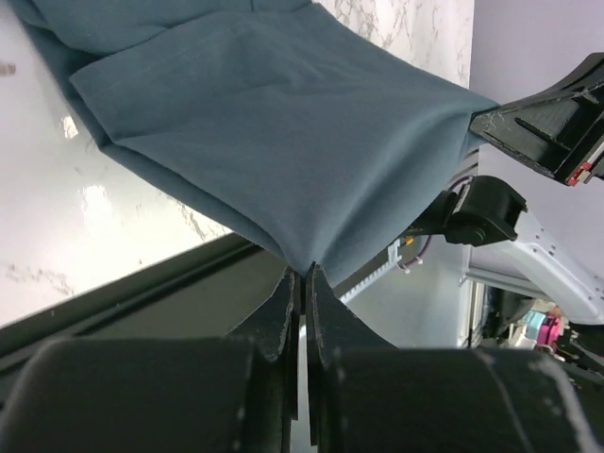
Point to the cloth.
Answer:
(283, 141)

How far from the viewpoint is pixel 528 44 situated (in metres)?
0.646

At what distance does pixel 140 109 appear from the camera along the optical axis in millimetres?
229

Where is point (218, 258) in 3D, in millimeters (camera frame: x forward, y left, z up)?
(326, 78, -26)

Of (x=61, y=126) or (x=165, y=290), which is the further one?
(x=165, y=290)

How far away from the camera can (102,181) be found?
0.243m

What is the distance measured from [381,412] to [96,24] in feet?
0.854

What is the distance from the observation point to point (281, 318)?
9.1cm

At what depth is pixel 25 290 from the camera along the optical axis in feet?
0.733

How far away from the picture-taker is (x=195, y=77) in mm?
248

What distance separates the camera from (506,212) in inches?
18.33

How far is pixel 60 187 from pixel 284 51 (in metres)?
0.178

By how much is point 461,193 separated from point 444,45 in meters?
0.248

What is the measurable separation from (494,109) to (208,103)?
0.715ft

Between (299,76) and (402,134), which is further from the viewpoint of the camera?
(299,76)

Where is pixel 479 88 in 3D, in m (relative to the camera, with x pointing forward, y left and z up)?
(0.716, -0.337, 0.273)

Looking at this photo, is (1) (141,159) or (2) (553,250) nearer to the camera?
(1) (141,159)

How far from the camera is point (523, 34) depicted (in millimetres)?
645
